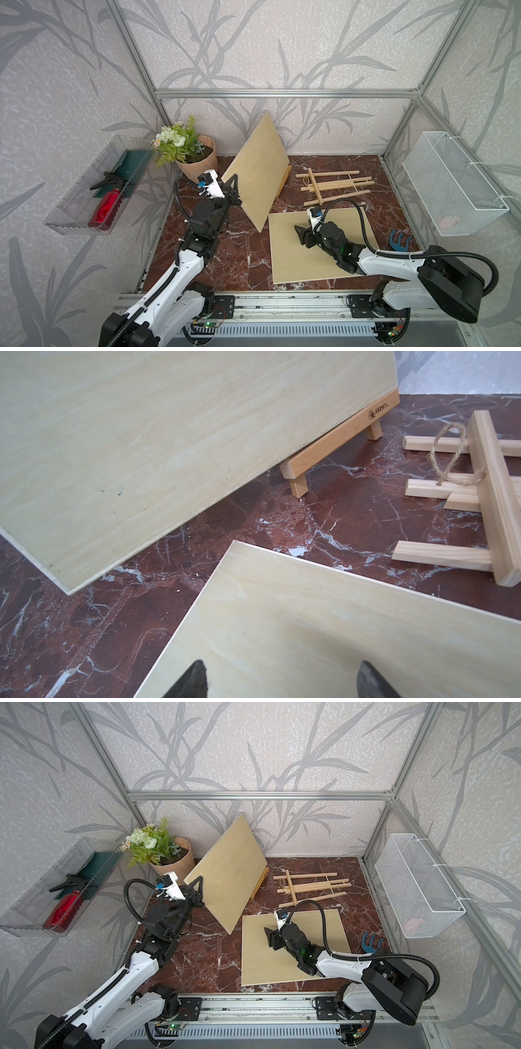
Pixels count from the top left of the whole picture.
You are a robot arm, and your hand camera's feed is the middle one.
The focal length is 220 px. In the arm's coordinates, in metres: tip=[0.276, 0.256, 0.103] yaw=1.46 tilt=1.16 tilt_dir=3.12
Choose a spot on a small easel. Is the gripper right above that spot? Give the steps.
Small easel: at (341, 437)
Spot straight below the gripper: (305, 697)
Offset right in the picture ~ 0.068 m
Offset up in the picture ~ 0.244 m
Picture right, in the arm's axes = (cos(yaw), sin(yaw)) = (cos(1.46), sin(1.46)) = (0.111, 0.994)
Picture up, in the arm's axes = (-sin(yaw), cos(yaw)) = (-0.994, 0.111)
Move = offset right * picture right + offset up * picture up = 0.068 * (0.111, 0.994) + 0.244 * (-0.994, 0.111) = (-0.235, 0.095) m
Target = tip + move = (0.276, 0.256) + (-0.235, 0.095) = (0.041, 0.351) m
Distance to move = sqrt((-0.235)**2 + 0.095**2) = 0.253 m
Lined up (within 0.02 m)? 0.253 >= 0.02, so no
